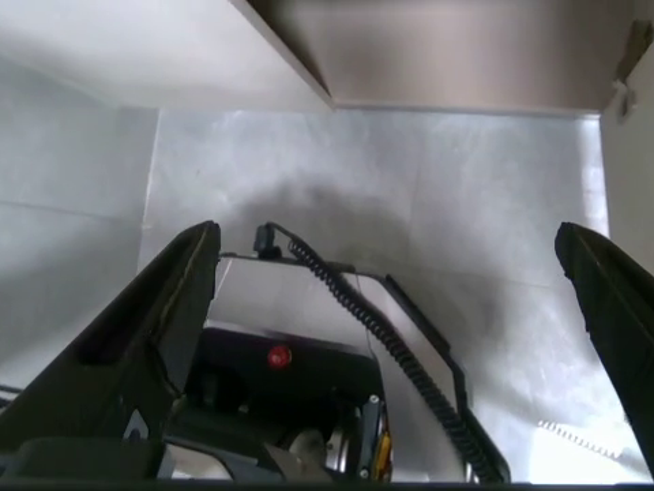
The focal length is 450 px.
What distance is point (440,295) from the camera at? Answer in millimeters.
735
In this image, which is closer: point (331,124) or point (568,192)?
point (568,192)
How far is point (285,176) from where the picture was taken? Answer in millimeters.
844
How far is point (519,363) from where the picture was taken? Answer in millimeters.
687
